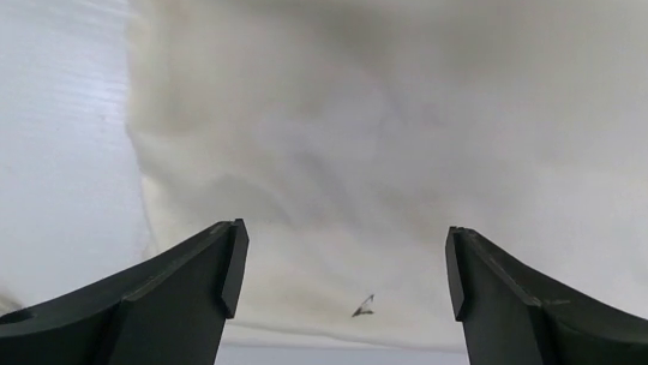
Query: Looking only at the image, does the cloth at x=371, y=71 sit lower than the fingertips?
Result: No.
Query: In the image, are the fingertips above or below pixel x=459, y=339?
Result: Above.
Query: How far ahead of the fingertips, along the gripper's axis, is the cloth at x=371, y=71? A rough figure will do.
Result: 0.07 m.
